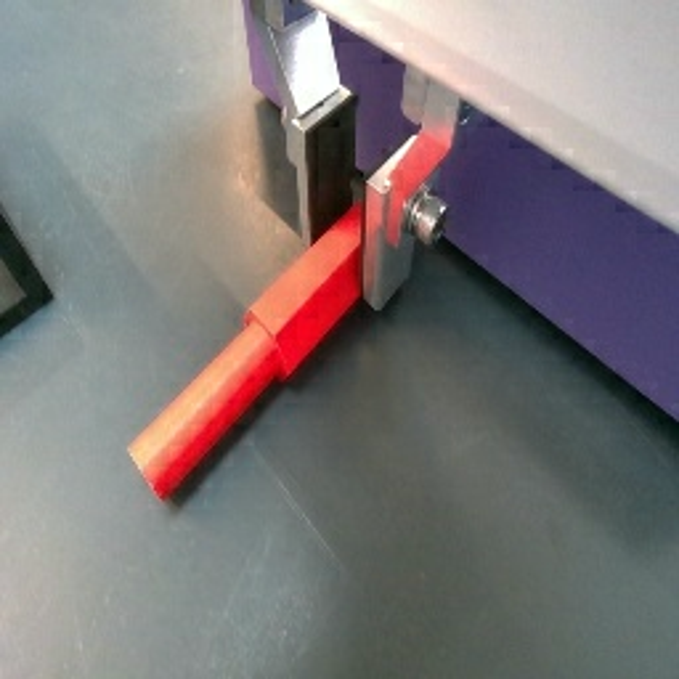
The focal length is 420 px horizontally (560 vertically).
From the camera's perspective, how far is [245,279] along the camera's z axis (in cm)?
15.8

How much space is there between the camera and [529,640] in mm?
105

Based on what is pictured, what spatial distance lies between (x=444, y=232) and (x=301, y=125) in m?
0.064

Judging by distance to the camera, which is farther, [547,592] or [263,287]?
[263,287]

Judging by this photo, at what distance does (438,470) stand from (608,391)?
6.3 cm

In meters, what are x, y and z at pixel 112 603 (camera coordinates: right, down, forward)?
(-0.058, 0.053, 0.109)

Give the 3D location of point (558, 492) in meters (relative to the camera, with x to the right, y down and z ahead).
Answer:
(0.067, 0.034, 0.122)

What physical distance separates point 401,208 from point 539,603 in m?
0.089

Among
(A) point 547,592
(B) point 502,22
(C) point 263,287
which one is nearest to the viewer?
(B) point 502,22

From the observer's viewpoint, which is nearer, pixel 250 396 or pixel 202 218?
pixel 250 396

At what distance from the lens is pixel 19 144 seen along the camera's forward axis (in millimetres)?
197

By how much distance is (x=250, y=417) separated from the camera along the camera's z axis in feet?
0.435

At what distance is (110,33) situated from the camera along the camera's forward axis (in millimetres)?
244

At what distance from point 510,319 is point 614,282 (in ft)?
0.114

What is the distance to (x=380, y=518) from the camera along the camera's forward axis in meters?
0.118

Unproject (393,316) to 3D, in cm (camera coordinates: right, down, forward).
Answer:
(2.2, -0.6, 15.0)

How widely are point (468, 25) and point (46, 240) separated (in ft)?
0.566

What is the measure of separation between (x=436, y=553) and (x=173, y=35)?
25.2 cm

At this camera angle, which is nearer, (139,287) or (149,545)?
(149,545)

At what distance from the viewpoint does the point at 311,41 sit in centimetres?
12.7

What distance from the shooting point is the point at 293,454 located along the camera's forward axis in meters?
0.127

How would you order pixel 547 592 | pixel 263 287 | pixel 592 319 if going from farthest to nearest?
pixel 263 287 > pixel 592 319 > pixel 547 592

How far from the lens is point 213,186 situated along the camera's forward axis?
0.182 metres
